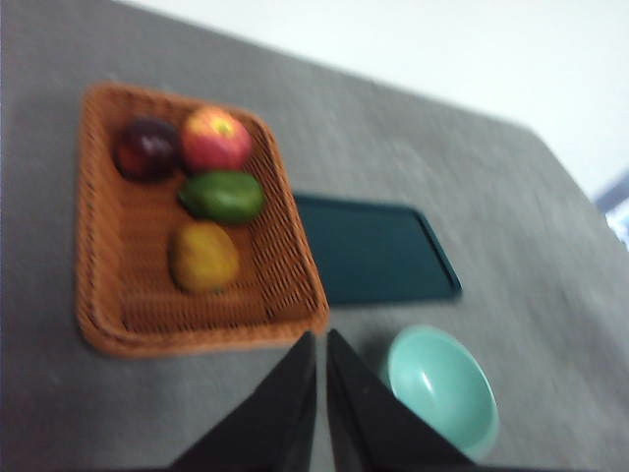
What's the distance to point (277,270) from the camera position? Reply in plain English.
The camera is 43.6 cm from point (277,270).
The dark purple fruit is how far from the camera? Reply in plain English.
Around 41.3 cm.
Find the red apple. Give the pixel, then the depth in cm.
(214,141), 44.5 cm
